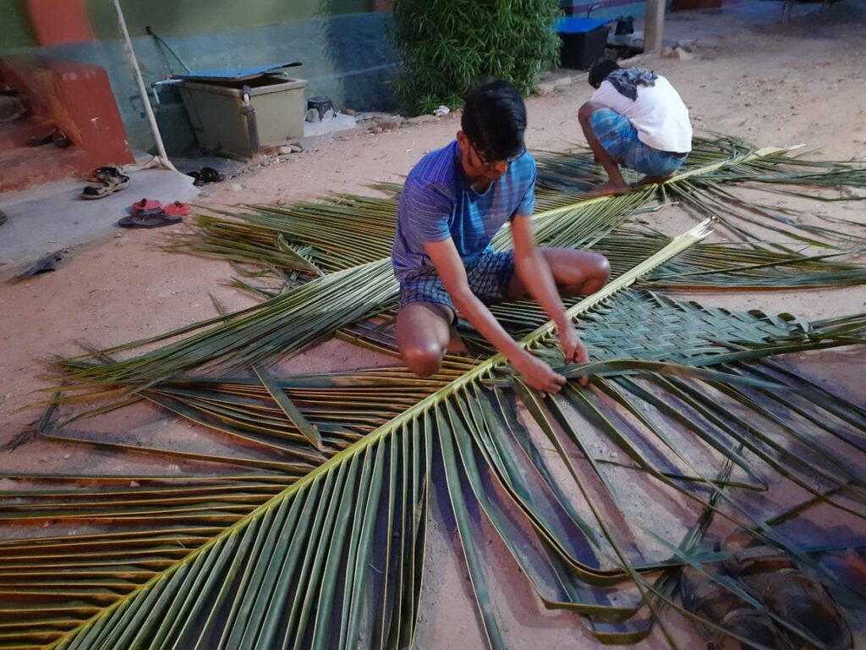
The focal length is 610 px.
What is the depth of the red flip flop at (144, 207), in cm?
366.4
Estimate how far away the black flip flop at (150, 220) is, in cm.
359.2
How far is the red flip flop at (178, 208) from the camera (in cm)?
365.0
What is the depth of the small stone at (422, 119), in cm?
594.3
